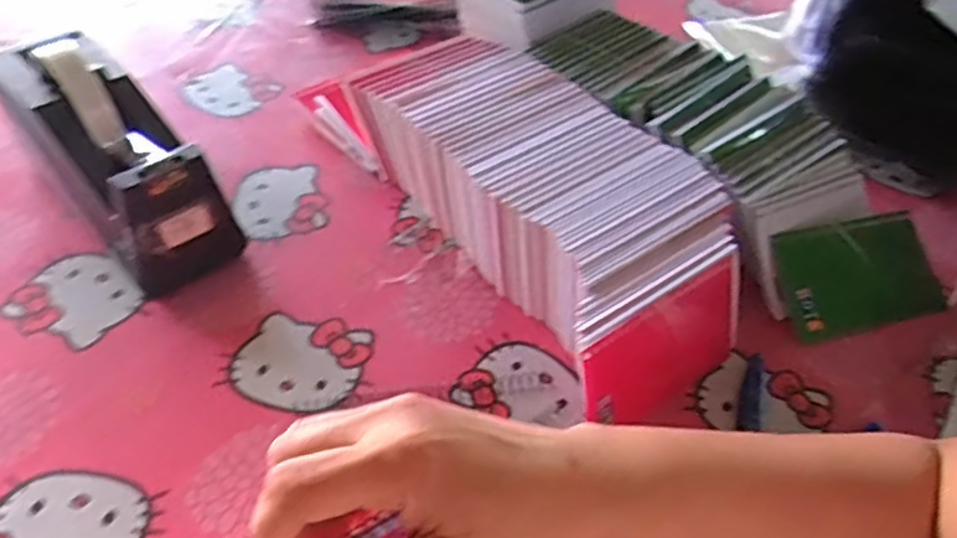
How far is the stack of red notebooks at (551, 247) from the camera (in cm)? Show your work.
Edge pixels: (397, 59), (698, 390)
Real span: about 33.1 cm
Span in pixels = sqrt((698 - 397)^2 + (390 - 59)^2) = 447 px
Focal length: about 710 px
Distance from the camera = focal length * real span / span in pixels = 710 * 33.1 / 447 = 52.6 cm
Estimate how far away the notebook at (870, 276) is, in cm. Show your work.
Edge pixels: (780, 291), (927, 258)
Real span: about 11.0 cm
Span in pixels = sqrt((927 - 780)^2 + (291 - 258)^2) = 151 px
Distance from the camera = focal length * real span / span in pixels = 710 * 11.0 / 151 = 51.7 cm
